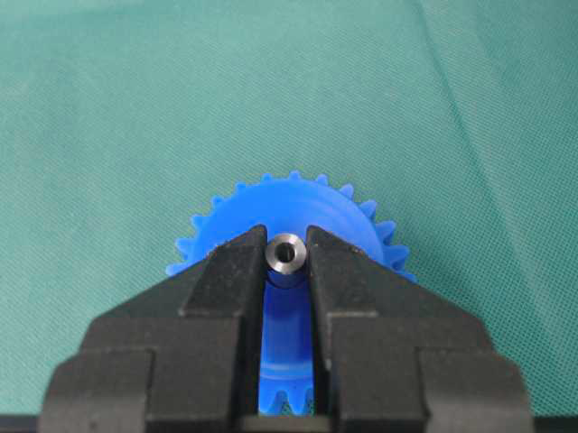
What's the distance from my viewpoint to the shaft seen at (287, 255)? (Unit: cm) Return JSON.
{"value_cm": 14.8}
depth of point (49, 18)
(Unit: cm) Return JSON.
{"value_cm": 27.1}
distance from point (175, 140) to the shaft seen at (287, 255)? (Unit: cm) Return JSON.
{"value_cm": 11.2}
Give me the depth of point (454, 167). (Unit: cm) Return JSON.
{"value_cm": 22.8}
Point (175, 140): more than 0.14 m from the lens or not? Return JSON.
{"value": true}
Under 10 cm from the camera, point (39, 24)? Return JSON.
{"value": false}
